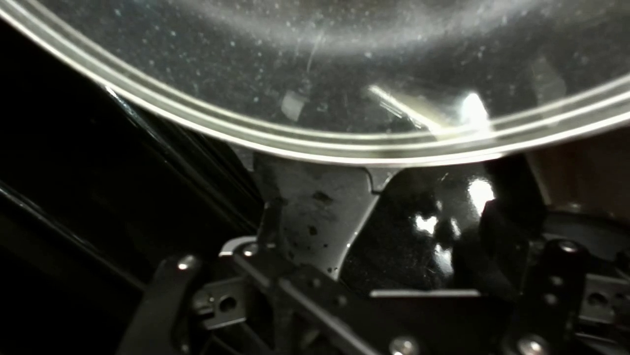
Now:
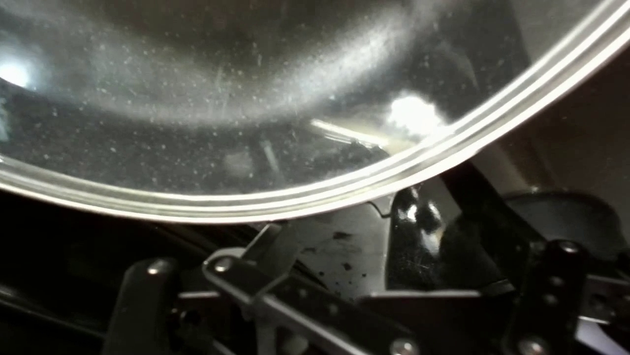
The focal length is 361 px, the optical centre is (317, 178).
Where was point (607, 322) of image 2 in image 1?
on the gripper
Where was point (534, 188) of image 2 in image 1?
[573, 206]
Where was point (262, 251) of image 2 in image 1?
on the gripper
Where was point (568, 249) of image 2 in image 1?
on the gripper
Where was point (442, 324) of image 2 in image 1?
on the gripper
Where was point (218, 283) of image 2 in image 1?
on the gripper
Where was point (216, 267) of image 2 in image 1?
on the gripper
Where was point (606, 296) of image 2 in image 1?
on the gripper
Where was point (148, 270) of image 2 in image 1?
on the gripper
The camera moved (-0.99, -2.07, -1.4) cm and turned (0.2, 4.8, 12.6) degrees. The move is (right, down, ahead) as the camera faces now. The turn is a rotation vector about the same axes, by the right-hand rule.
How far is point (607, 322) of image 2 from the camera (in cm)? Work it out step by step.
In image 1: it moves with the camera, so can't triangulate
Depth by eye: about 11.5 cm
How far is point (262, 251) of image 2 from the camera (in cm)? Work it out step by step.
In image 1: it moves with the camera, so can't triangulate
Depth by eye: about 11.4 cm
